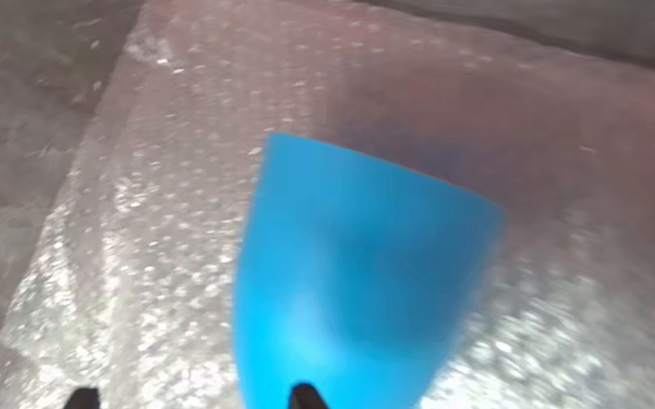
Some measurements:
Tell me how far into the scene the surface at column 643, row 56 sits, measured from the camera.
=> 230 millimetres
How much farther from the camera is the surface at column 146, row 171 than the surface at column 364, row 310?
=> 119 millimetres
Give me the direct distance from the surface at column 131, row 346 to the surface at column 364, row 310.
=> 164 millimetres
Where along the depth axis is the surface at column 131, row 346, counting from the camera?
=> 270 millimetres
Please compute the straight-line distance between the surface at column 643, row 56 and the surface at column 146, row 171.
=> 230 millimetres
